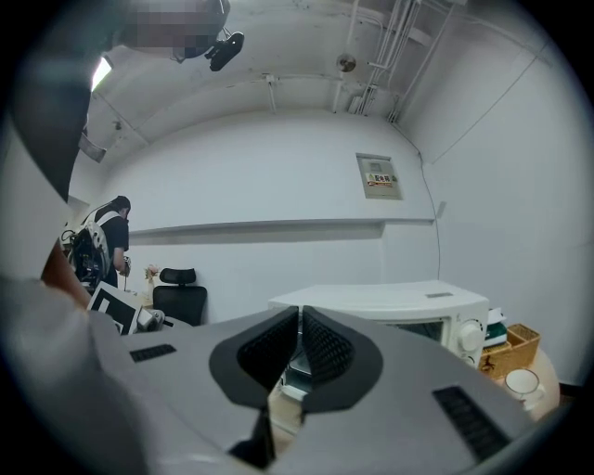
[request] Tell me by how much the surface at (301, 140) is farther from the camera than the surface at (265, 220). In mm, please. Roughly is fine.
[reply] 185
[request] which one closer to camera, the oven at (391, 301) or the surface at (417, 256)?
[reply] oven at (391, 301)
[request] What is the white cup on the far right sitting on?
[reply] A light wooden surface
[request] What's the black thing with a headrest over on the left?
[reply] An office chair
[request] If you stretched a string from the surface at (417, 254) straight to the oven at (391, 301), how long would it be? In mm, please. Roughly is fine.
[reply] 1373
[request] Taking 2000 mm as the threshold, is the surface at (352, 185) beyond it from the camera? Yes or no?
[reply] no
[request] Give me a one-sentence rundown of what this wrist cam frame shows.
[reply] A fisheye view past a gripper's jaws of a white-walled room with a white oven-like appliance, a woven basket and a cup on the right, and a person and an office chair on the left.
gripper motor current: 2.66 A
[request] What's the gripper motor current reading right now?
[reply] The gripper motor current reads 2.66 A.
